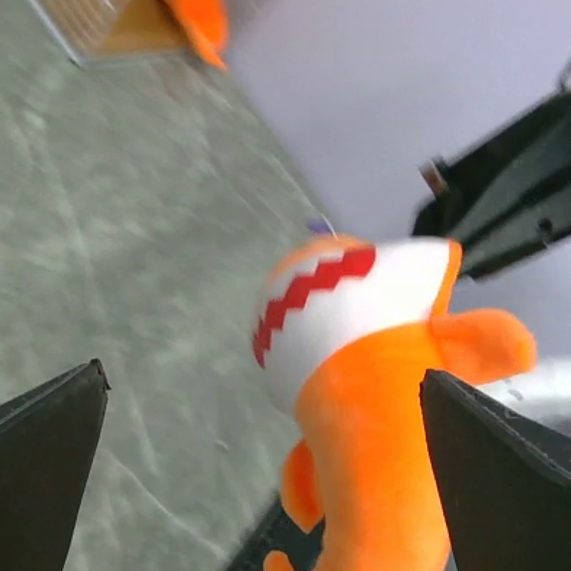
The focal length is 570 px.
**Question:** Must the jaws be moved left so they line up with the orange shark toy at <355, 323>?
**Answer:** Nope.

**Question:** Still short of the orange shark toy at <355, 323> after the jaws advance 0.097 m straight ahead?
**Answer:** Nope.

